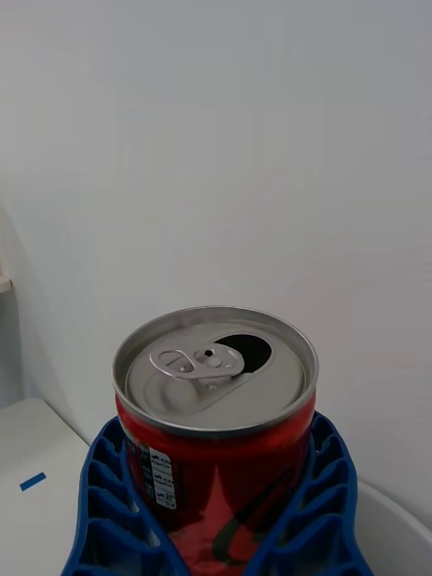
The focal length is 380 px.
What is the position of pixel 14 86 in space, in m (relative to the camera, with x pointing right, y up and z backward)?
(-0.276, 0.276, -0.509)

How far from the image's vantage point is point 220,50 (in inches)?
9.53

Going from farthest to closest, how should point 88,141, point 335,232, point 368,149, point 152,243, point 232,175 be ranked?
point 88,141 → point 152,243 → point 232,175 → point 335,232 → point 368,149

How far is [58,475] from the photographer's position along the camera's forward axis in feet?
1.92

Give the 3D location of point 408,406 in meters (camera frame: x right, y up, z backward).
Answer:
(0.103, -0.064, -0.198)

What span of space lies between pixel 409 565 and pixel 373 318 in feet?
0.44

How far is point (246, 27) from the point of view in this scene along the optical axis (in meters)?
0.22

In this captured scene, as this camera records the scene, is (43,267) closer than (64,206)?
No

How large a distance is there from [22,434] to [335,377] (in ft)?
2.22

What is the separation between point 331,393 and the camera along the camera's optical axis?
0.773ft

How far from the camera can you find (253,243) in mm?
260

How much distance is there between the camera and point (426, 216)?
0.18 metres

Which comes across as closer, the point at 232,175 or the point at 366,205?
the point at 366,205

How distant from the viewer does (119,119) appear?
347mm

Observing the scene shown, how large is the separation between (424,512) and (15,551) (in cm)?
49.7

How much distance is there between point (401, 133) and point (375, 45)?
4.3 cm

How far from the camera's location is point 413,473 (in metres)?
0.20

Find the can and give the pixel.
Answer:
[216,433]
